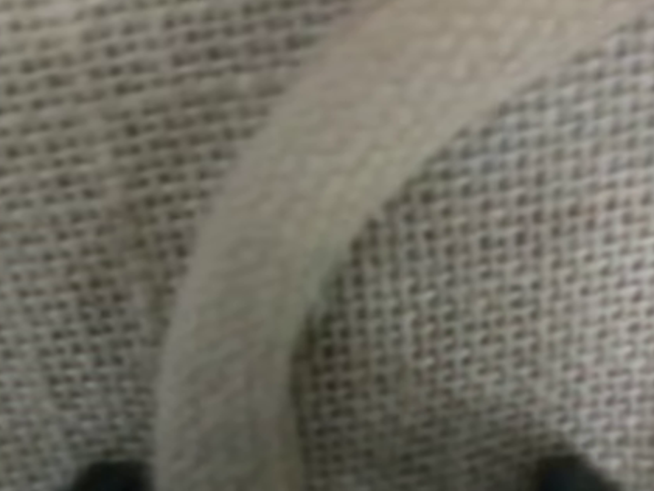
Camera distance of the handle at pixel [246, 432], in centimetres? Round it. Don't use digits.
Ten centimetres.
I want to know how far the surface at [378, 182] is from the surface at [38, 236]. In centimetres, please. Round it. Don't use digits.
Four centimetres.
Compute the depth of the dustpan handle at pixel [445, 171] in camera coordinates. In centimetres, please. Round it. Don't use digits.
Not in view.
